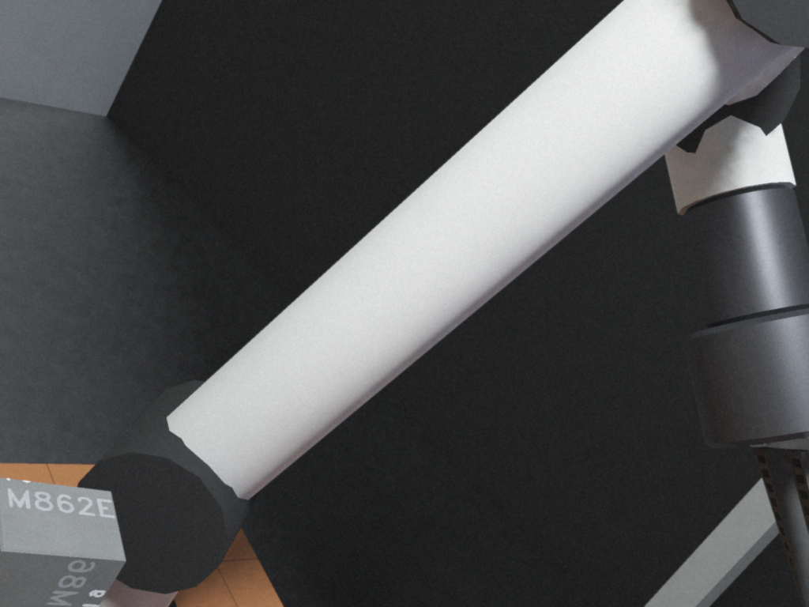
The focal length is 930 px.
Between the spot at <511, 147> and the spot at <84, 458>, which is at greater depth? -> Farther: the spot at <84, 458>
Tell me if the spot at <144, 53> is beyond 1600 millimeters from the camera. Return a boolean. -> true
What's the depth to the spot at <250, 396>? A rough figure will do. -> Around 416 millimeters.
Can you tell if the spot at <261, 92> is closer to the camera than the spot at <111, 497>? Return a boolean. -> false
